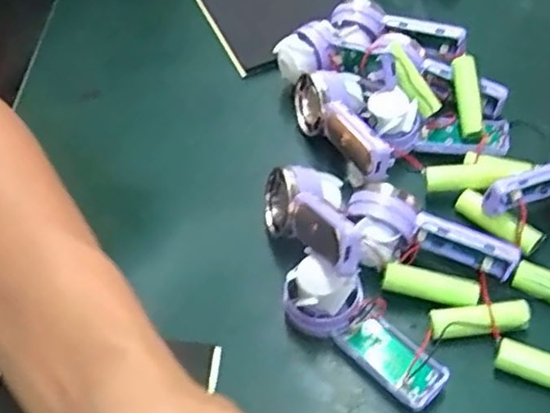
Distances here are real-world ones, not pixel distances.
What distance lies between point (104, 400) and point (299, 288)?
5.02 inches

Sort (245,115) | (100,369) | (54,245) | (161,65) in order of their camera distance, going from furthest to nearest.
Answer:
(161,65) > (245,115) > (54,245) > (100,369)

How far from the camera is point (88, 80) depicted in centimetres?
52.2

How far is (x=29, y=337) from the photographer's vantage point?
0.250 m

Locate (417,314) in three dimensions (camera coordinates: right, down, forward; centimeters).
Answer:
(7.5, 5.7, 32.9)

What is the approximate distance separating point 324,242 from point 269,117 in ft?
0.484

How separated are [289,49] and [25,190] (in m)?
0.203

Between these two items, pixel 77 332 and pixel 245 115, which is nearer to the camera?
pixel 77 332

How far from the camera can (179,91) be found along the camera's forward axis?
49.8cm

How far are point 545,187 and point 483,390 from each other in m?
0.122

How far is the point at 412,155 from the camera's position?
39.2 cm

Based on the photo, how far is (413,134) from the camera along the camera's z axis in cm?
40.3

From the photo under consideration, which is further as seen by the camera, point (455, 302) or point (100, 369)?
point (455, 302)

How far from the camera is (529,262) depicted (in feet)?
1.102

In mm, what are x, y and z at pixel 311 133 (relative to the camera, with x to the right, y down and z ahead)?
(24, -48, 420)

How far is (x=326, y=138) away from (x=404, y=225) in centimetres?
9.5

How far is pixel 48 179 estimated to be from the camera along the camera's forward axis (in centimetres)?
32.0

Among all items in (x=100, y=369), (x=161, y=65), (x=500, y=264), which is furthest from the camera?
(x=161, y=65)

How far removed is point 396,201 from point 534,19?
0.824 ft

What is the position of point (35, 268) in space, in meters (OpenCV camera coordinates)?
(-0.096, 0.025, 0.266)

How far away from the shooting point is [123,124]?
0.502 meters

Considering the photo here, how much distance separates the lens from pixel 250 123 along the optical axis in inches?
17.91

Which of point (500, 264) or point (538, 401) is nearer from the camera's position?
point (538, 401)
